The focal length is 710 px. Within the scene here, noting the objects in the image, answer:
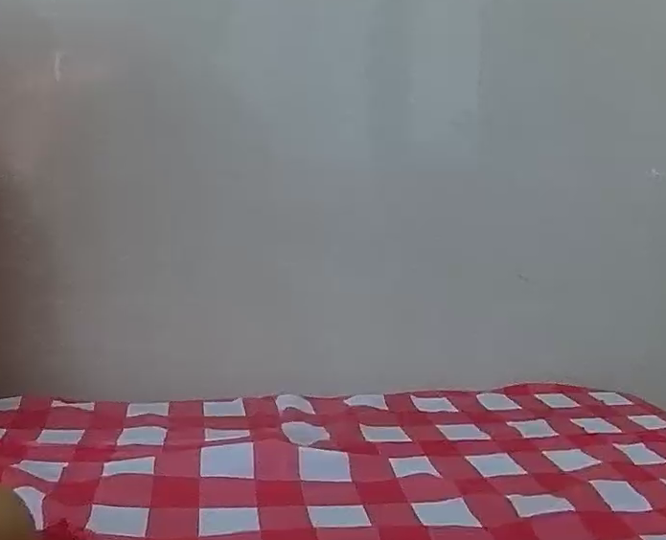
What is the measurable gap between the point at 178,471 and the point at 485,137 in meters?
0.371

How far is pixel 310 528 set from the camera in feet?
1.087

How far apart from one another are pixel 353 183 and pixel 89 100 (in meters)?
0.215

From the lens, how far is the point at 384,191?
57.2 cm

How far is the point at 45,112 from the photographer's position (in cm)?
51.8

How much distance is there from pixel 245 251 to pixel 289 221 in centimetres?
4.2

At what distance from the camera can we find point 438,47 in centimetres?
57.0

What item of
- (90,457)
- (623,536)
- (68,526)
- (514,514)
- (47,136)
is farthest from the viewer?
(47,136)

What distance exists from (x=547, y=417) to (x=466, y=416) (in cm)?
6.5

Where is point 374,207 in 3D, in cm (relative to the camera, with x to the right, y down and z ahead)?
(3.4, -5.0, 57.1)

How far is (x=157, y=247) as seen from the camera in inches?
21.34

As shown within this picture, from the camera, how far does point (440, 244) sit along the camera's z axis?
58.4cm

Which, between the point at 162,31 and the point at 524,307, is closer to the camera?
the point at 162,31

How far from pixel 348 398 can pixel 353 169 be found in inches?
7.06

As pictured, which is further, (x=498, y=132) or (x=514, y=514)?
(x=498, y=132)

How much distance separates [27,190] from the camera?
0.519 meters

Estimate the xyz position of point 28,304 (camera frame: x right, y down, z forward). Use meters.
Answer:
(-0.238, 0.023, 0.526)

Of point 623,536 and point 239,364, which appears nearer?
point 623,536

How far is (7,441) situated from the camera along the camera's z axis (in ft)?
1.370

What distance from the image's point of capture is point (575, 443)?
1.519ft

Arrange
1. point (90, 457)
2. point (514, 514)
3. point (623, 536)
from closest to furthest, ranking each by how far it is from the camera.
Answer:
point (623, 536) → point (514, 514) → point (90, 457)

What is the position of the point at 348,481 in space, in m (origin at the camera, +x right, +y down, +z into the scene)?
(0.010, 0.118, 0.391)

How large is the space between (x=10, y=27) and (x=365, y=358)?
39.3cm
